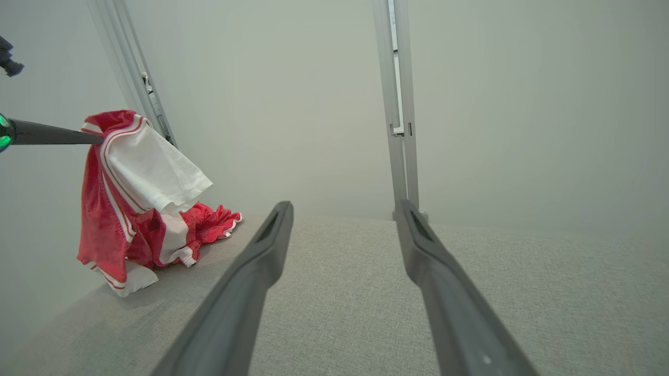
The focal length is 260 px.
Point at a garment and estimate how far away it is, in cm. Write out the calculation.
Pixel: (147, 223)
Opposite edges: (80, 260), (180, 153)
Size in the image = √((180 − 80)² + (260 − 153)²) = 146 px
True size ≈ 22.7 cm
Depth = focal length × true size / size in the image = 260 × 22.7 / 146 = 40.4 cm
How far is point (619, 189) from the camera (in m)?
0.544
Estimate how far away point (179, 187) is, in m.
0.381
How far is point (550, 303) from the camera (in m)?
0.266
